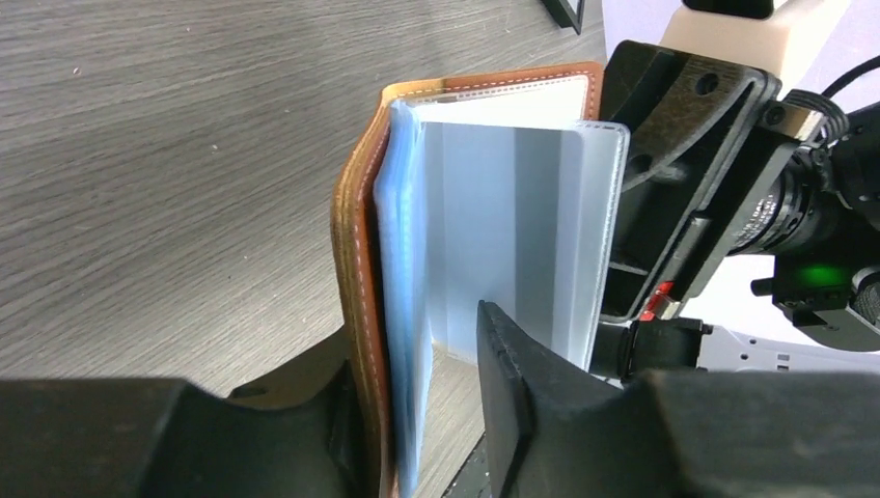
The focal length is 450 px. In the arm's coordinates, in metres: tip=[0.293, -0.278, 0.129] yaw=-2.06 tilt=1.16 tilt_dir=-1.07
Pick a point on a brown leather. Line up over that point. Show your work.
Brown leather: at (356, 232)
Where the gripper would land: (430, 305)
Offset right in the image: about -0.063 m
Offset up in the image: about 0.021 m
Image right, in the arm's axes = (cos(yaw), sin(yaw)) = (cos(-2.06), sin(-2.06)) = (-0.470, -0.883)
Image up, in the arm's axes = (-sin(yaw), cos(yaw)) = (0.883, -0.470)
Move = offset right * image right + offset up * image up = -0.063 * (-0.470, -0.883) + 0.021 * (0.883, -0.470) = (0.048, 0.046) m
Goal = tip + move = (0.293, -0.278) + (0.048, 0.046) = (0.341, -0.232) m
Length of the move = sqrt(0.048^2 + 0.046^2) = 0.066 m
Lined up already (within 0.02 m)? 0.066 >= 0.02, so no
